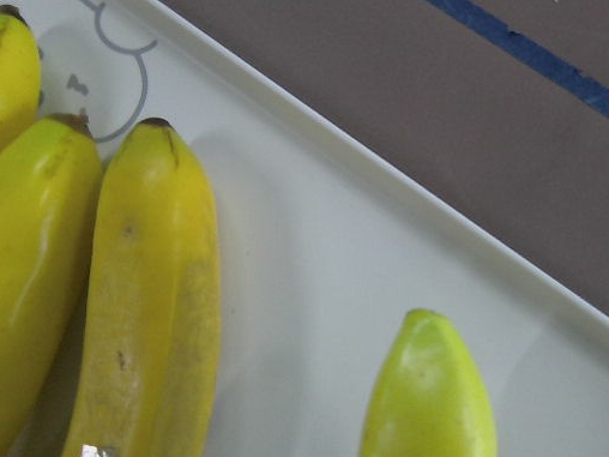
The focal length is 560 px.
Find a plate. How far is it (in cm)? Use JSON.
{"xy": [337, 244], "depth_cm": 20.4}
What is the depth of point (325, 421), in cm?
19.2
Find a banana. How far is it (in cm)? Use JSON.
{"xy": [132, 452], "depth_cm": 16.0}
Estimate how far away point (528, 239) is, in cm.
20.1
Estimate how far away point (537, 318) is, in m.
0.194
